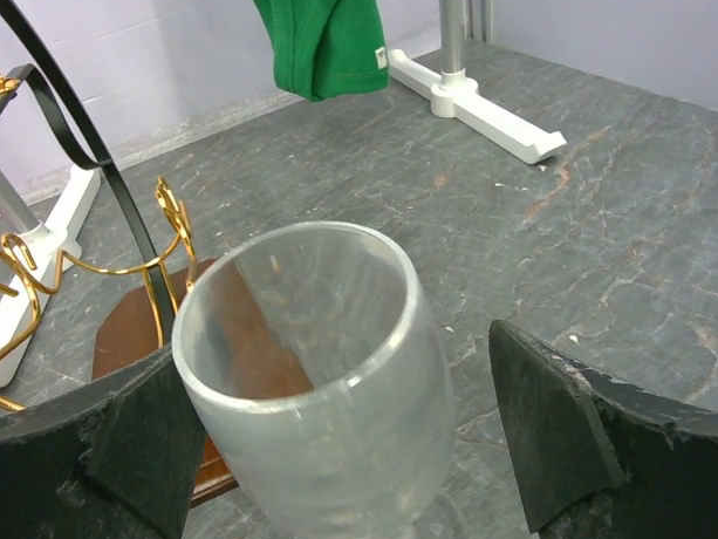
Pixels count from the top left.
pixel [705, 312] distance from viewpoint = 11.0 inches
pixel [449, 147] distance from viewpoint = 19.5 inches
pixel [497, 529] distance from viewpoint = 8.6 inches
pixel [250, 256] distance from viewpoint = 5.0 inches
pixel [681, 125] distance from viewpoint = 17.2 inches
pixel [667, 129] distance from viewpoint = 17.2 inches
